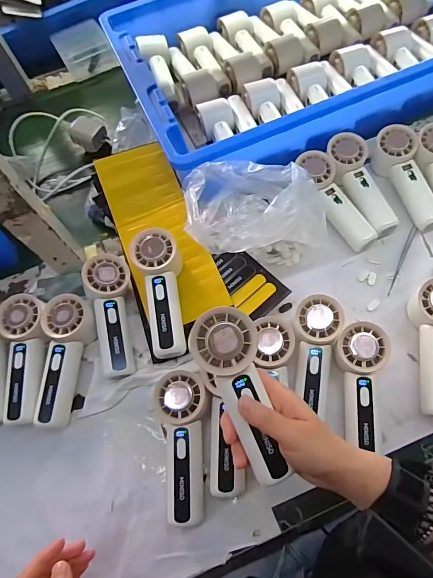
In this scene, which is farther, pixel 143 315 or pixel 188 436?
pixel 143 315

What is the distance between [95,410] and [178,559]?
19.4 centimetres

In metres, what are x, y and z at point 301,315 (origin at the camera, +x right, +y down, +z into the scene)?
(0.104, 0.033, 0.435)

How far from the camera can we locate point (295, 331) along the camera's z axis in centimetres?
42.7

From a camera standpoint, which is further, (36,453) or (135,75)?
(135,75)

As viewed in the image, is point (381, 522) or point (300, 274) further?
point (300, 274)

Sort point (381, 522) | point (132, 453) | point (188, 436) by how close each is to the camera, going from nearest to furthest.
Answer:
point (381, 522) → point (188, 436) → point (132, 453)

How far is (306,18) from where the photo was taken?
0.737 m

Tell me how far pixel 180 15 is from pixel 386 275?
2.126ft

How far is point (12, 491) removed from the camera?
1.510 feet

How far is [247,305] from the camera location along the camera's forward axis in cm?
46.7

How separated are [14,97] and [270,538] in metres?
0.928

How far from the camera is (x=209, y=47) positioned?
74.8cm

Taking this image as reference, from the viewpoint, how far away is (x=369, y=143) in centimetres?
53.9

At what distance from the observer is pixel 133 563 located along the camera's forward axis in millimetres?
406

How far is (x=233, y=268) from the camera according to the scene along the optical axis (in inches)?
19.78

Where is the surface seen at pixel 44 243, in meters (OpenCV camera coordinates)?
(-0.219, -0.057, 0.507)

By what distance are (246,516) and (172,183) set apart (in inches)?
17.96

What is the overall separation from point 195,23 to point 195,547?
89.2 centimetres

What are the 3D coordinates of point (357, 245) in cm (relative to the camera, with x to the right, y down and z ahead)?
(19.7, -5.9, 49.9)

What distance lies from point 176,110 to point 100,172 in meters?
0.202

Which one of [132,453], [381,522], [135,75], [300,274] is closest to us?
[381,522]

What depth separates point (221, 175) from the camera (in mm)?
493
